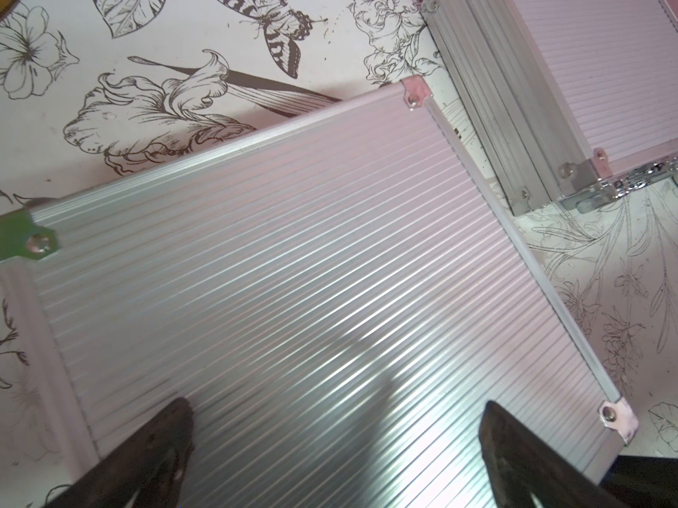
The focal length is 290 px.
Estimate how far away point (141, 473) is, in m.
0.070
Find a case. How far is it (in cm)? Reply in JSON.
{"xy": [305, 278], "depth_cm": 12.0}
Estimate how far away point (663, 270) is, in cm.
27.7
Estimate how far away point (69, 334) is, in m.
0.096
